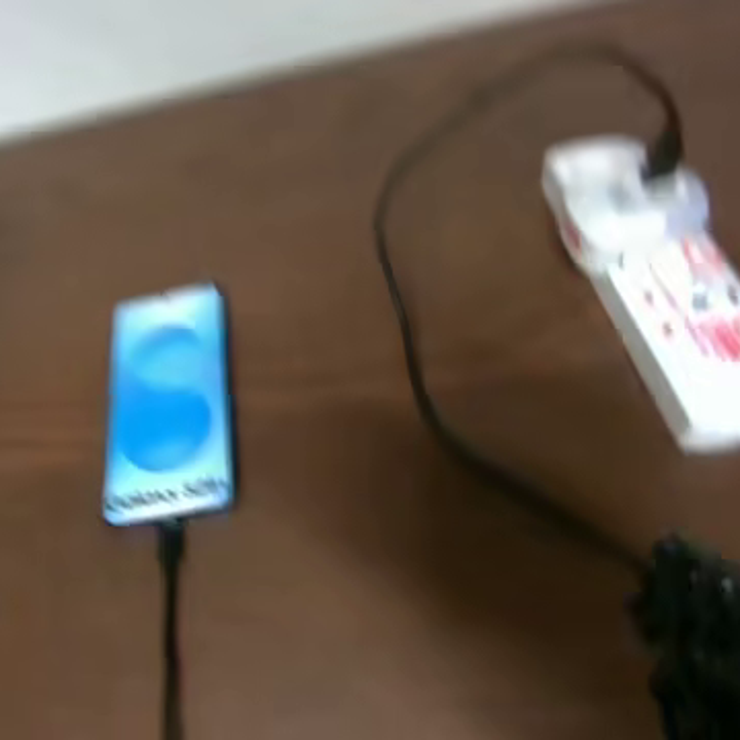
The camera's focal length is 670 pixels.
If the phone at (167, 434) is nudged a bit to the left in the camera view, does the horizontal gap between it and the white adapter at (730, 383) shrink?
no
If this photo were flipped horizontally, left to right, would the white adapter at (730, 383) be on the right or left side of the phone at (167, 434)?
left
